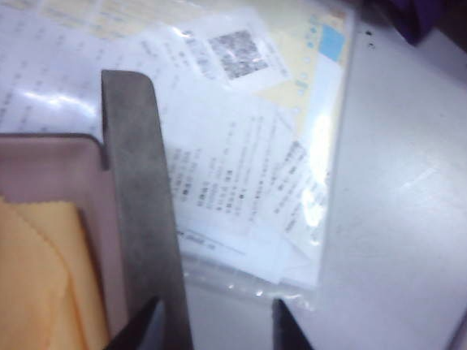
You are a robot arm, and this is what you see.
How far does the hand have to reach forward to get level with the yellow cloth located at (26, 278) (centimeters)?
roughly 4.2 centimeters
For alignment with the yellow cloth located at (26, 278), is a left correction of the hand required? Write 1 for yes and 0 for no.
1
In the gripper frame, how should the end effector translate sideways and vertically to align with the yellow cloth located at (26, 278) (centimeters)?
left by 8.3 centimeters; down by 3.7 centimeters
